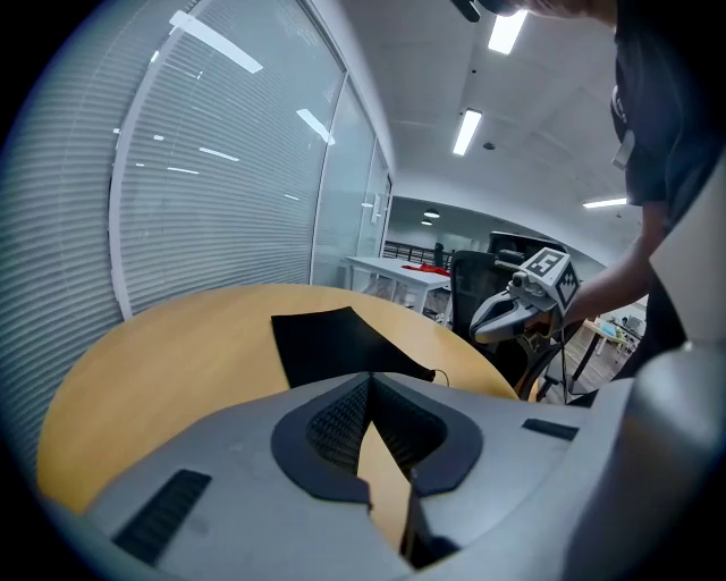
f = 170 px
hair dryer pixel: no hair dryer in this image
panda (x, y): no panda visible
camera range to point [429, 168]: 339.0 centimeters
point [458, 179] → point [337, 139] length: 347.5 centimeters
